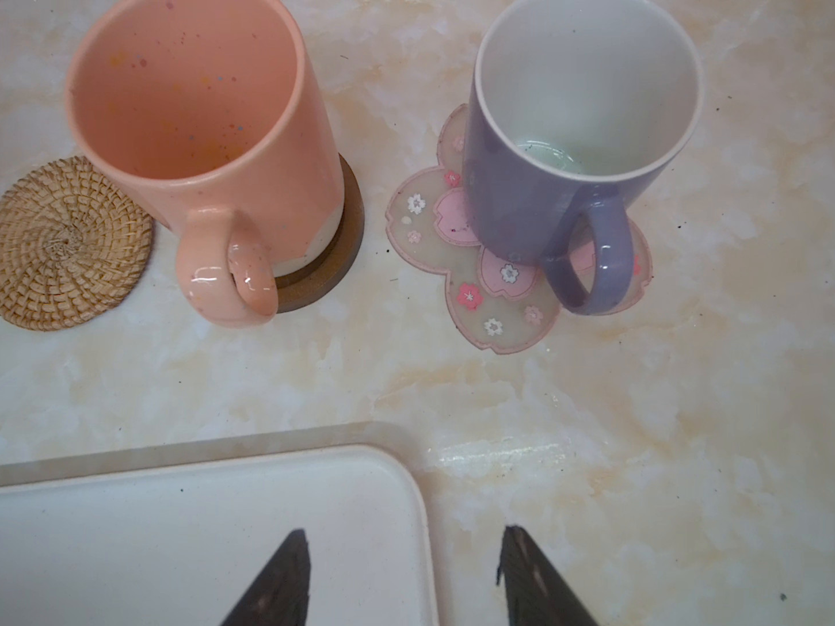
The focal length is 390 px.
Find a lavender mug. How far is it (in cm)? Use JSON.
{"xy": [585, 102], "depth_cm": 19.7}
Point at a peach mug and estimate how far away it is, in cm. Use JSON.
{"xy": [194, 102], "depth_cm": 18.9}
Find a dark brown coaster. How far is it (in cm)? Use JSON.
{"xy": [313, 281], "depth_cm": 21.9}
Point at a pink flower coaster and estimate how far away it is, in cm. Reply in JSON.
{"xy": [500, 300], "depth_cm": 22.3}
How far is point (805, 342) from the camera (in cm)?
21.0
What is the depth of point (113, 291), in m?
0.228
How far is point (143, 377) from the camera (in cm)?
22.0
